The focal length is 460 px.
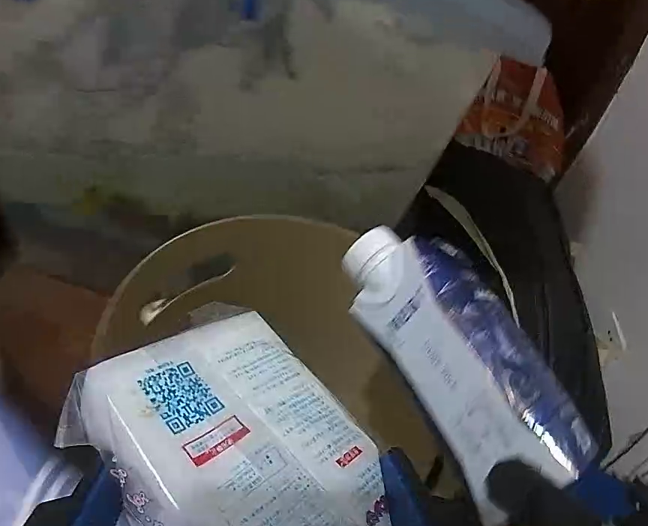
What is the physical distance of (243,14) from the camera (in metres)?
0.207

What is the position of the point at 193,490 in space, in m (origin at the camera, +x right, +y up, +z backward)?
(-0.027, -0.048, -0.087)

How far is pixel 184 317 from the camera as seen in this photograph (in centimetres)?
28.8

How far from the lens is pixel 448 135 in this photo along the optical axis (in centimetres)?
30.8

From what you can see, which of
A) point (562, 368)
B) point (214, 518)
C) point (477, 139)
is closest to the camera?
point (214, 518)

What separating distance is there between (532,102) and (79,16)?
92.9 cm

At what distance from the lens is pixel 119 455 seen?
0.298 ft

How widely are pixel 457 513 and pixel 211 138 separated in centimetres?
27.6

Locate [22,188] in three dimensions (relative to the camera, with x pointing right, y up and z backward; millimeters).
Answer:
(-266, 80, -350)

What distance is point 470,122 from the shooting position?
945 millimetres

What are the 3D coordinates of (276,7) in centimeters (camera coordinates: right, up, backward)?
(-2.1, 14.5, -23.0)

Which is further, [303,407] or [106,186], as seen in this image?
[106,186]

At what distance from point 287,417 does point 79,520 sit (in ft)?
0.190

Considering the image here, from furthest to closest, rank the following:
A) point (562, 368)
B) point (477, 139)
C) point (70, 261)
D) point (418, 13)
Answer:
1. point (477, 139)
2. point (562, 368)
3. point (70, 261)
4. point (418, 13)

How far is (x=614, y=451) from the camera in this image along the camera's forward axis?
2.037 feet

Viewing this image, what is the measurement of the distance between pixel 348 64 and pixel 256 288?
162 millimetres

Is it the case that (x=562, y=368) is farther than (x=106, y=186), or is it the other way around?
(x=562, y=368)

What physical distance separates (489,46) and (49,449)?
0.314 m

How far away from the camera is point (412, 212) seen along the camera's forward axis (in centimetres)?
70.9

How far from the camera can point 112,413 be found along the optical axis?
3.60 inches

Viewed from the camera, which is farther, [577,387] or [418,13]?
[577,387]

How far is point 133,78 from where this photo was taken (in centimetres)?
26.7

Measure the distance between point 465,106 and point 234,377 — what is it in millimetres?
249
